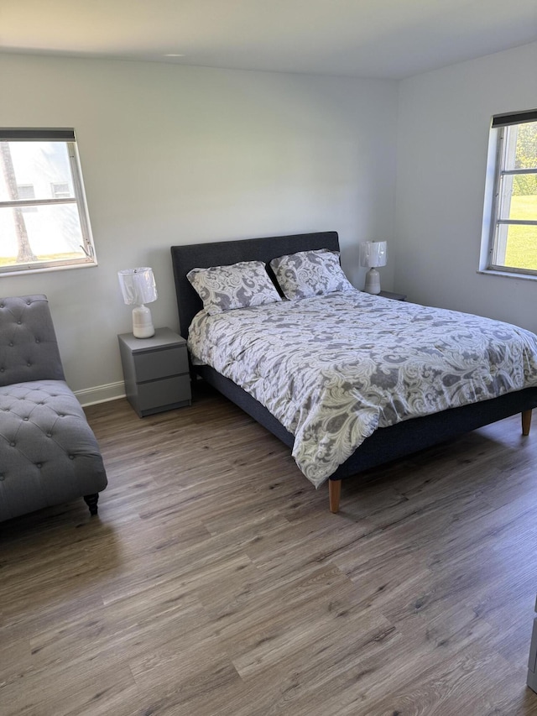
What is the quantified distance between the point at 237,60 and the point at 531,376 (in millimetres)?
2929

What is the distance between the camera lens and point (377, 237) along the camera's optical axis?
4.92m

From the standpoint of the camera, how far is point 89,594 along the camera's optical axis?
198 centimetres

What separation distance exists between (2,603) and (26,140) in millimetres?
2841

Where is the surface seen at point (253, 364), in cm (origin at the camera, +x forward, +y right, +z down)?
(285, -9, 4)

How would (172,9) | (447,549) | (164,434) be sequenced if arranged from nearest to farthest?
(447,549)
(172,9)
(164,434)

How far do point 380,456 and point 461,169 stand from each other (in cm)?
296

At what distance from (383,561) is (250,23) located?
9.55 feet

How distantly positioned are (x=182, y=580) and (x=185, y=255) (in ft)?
8.25

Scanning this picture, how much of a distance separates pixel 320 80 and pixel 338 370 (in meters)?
3.06

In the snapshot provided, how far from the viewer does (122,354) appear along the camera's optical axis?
372cm

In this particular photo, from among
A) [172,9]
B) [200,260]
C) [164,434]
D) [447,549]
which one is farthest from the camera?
[200,260]

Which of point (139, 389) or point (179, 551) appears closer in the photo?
point (179, 551)

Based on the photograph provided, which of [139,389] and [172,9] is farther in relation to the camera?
[139,389]

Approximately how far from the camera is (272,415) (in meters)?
2.73

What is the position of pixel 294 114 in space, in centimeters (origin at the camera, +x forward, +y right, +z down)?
(415, 22, -206)

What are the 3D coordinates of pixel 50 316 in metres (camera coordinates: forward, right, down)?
(3.24, -1.43, -0.28)

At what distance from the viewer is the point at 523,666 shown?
5.24 feet

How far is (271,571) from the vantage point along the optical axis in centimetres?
205

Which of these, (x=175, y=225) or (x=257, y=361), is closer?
(x=257, y=361)

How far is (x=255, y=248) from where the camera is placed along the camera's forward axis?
4109 millimetres

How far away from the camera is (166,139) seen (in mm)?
3678

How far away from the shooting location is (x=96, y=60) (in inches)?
130
